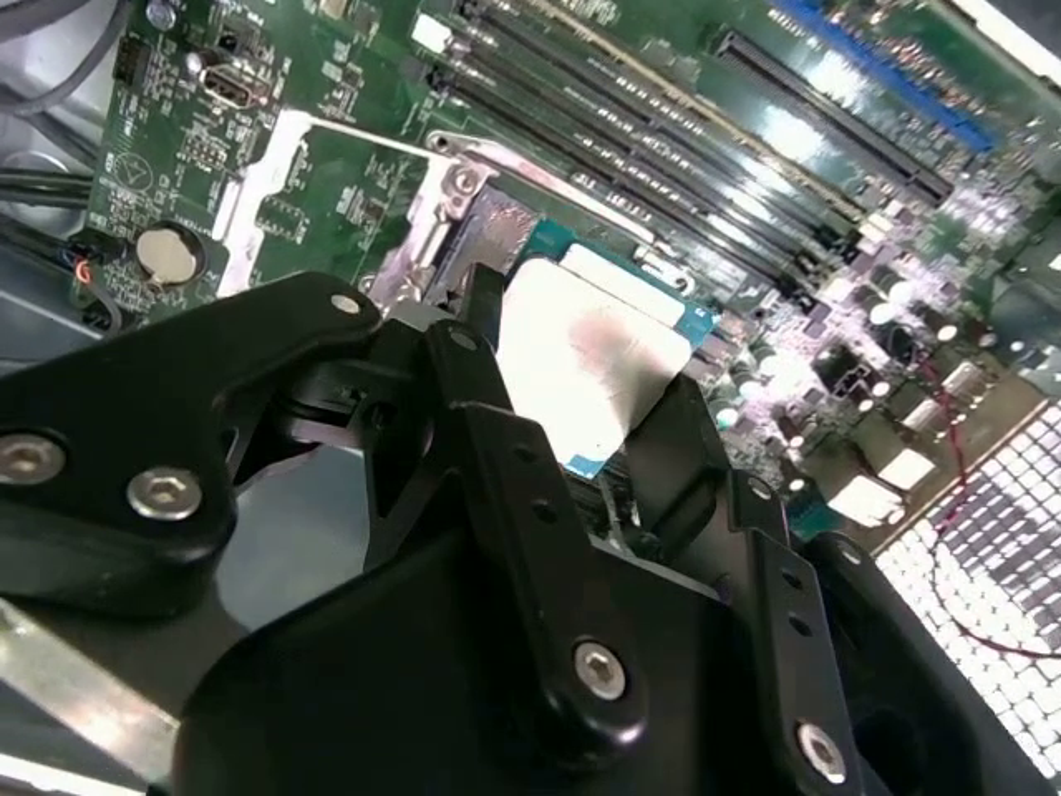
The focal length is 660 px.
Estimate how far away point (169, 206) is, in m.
0.22
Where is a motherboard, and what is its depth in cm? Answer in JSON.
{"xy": [823, 173], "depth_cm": 21.1}
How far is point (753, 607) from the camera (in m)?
0.09
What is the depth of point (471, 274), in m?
0.14
